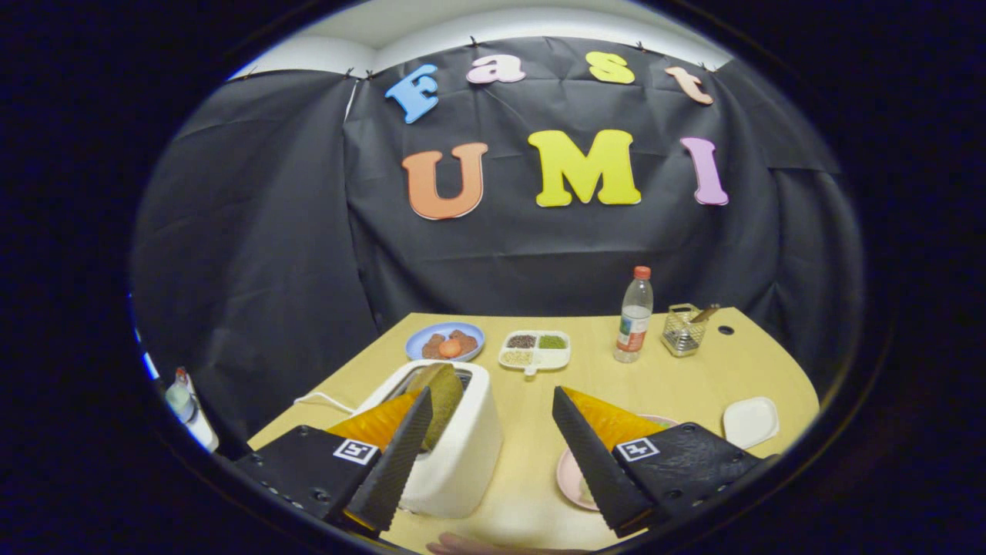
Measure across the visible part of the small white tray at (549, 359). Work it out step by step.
True size: about 15.8 cm
Opposite edges: (499, 353), (570, 353)
Size in pixels = 570 - 499 = 71 px
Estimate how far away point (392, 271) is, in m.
0.878
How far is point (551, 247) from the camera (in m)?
0.783
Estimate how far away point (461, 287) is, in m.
0.861
